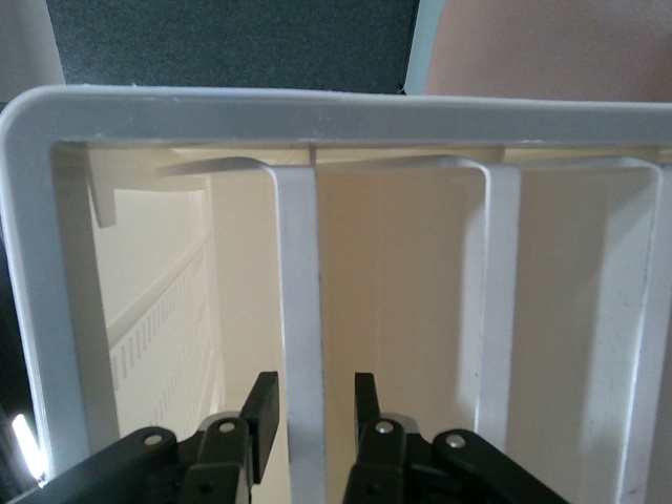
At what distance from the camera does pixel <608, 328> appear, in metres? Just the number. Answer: 0.167
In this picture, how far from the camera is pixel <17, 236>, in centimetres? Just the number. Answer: 9.9
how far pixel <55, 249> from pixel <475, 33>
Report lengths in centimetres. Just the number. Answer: 46.7
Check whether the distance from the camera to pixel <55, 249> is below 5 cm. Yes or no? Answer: No.
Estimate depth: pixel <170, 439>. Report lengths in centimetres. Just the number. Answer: 11.0
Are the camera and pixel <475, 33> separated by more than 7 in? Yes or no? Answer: Yes.
